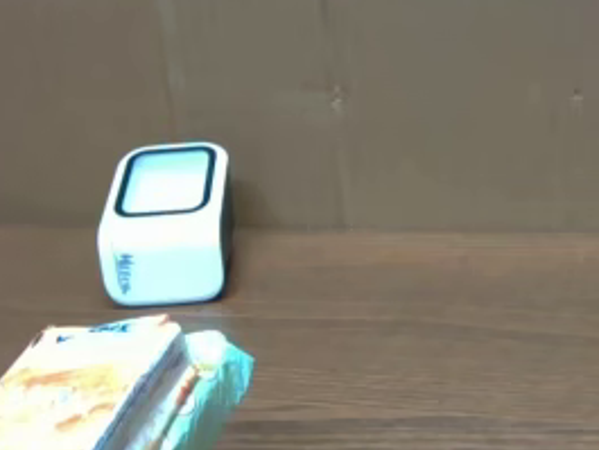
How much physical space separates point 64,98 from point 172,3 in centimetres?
14.6

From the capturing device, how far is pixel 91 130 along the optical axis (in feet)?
2.283

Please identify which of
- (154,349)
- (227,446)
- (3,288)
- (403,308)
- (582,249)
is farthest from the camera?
(3,288)

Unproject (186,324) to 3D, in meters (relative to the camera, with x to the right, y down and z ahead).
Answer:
(-0.078, 0.070, 0.519)

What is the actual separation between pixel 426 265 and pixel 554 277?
9.8cm

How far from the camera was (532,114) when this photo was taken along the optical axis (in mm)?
564

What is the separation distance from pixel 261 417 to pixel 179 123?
33.1cm

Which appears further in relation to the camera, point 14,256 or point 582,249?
point 14,256

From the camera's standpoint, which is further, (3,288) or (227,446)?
(3,288)

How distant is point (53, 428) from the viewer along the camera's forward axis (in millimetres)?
207

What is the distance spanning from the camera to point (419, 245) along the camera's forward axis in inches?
23.65

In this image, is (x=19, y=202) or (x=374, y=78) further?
(x=19, y=202)

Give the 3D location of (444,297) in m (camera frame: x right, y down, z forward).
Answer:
(0.104, 0.052, 0.516)

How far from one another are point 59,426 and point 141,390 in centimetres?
2.5

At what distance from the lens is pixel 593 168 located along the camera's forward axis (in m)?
0.565

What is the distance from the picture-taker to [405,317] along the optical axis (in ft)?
1.624

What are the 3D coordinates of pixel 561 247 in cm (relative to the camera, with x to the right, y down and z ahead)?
(21.0, 1.8, 57.1)

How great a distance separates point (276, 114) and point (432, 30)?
149 mm

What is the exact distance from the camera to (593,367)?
41.5 centimetres

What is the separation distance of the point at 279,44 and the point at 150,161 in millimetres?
140

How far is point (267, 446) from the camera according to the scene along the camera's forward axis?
1.268 feet

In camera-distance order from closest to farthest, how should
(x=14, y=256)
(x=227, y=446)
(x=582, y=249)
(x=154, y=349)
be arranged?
(x=154, y=349) < (x=227, y=446) < (x=582, y=249) < (x=14, y=256)

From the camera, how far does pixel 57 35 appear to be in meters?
0.665
